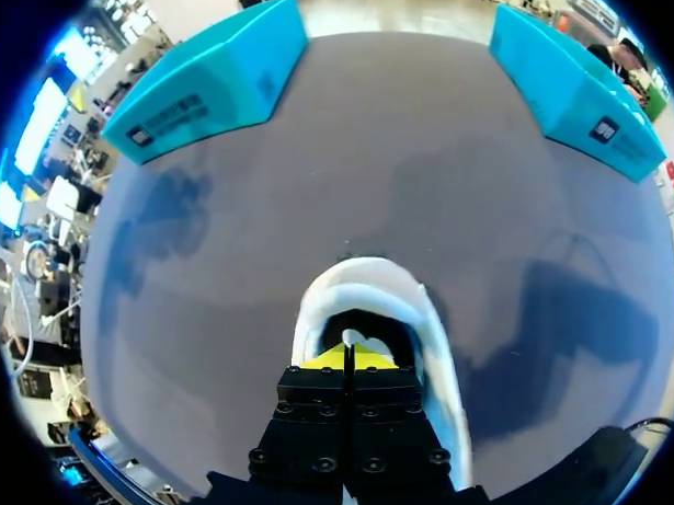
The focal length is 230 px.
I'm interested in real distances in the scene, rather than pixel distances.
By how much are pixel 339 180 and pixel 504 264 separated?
0.187m

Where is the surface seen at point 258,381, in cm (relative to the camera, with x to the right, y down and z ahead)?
(-8.0, 12.6, 19.2)

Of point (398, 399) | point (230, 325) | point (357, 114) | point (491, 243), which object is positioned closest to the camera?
point (398, 399)

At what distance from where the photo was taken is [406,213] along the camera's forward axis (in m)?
0.209

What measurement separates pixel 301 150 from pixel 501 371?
31.8cm

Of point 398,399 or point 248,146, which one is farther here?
point 248,146

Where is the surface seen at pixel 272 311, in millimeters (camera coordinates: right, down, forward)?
(-62, 55, 208)

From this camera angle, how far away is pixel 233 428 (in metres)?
0.181

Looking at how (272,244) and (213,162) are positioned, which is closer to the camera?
(272,244)

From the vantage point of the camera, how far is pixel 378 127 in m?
0.242

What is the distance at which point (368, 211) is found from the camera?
0.216 metres

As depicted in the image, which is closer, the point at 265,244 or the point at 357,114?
the point at 265,244

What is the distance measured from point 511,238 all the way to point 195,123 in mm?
441

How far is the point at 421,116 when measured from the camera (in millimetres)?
238

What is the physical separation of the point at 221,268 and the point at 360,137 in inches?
8.40

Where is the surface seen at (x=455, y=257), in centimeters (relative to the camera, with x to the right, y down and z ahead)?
(10.7, 0.4, 19.0)

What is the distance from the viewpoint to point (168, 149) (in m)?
0.317

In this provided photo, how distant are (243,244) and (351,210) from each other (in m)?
0.118

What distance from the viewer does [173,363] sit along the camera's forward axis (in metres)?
0.214

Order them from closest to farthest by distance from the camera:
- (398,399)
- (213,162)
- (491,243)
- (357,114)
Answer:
(398,399)
(491,243)
(357,114)
(213,162)

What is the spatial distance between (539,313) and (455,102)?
0.933 ft

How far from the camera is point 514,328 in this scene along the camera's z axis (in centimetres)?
16.2

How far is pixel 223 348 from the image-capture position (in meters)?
0.207
